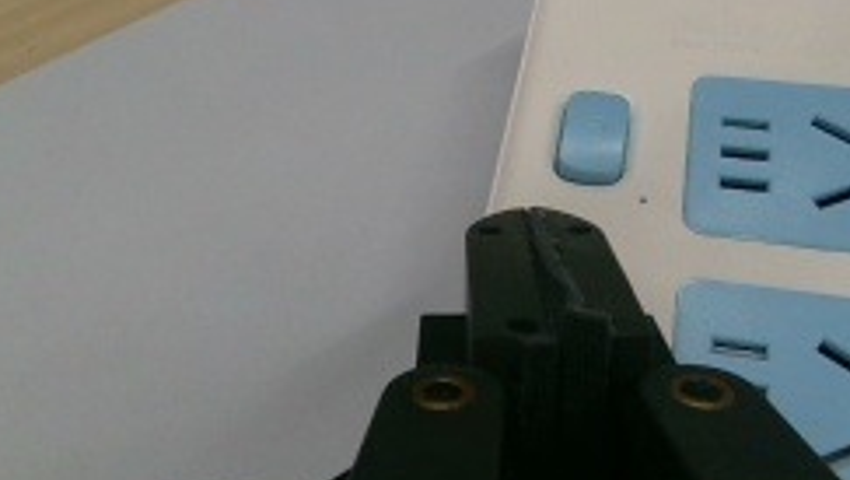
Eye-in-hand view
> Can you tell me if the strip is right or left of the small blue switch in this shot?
right
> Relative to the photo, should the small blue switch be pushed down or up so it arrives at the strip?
up
